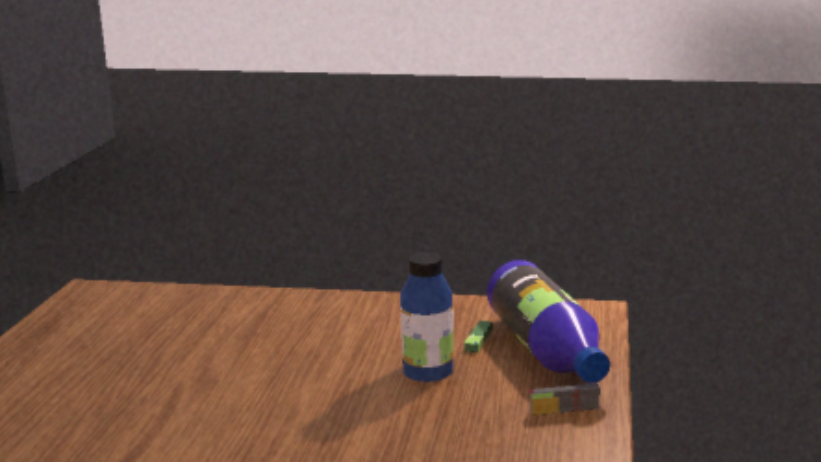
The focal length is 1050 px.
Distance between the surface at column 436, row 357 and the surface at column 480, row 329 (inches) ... 3.9
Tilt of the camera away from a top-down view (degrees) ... 70
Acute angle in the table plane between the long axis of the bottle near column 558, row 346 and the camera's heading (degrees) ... 16
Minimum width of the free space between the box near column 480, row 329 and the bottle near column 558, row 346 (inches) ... 0.3
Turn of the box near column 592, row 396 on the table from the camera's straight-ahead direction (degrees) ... 84
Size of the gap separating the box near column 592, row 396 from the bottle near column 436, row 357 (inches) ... 3.9
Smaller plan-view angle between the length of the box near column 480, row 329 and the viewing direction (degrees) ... 20
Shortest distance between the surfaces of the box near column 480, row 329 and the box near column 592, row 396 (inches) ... 4.9
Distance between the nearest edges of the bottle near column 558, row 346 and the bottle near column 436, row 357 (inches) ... 2.6
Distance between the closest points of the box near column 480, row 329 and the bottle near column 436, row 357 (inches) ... 1.1
